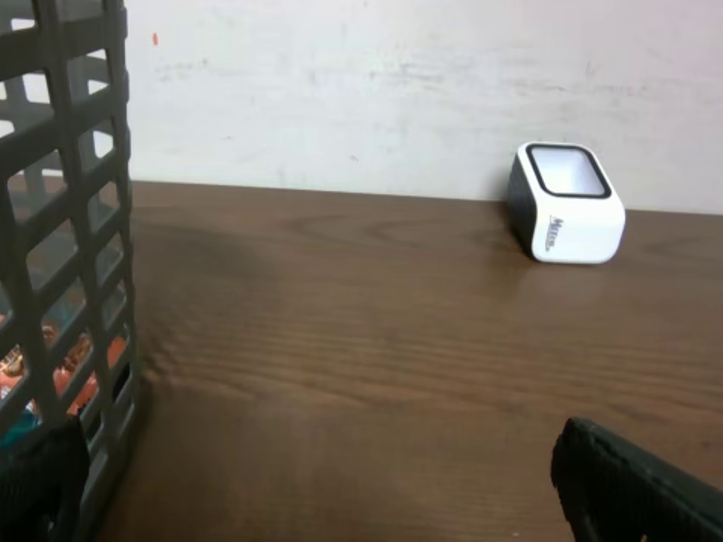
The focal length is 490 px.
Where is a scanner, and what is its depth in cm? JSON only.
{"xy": [568, 204], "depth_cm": 45.0}
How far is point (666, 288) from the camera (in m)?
0.441
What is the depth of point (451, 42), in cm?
50.2
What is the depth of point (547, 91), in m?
0.530
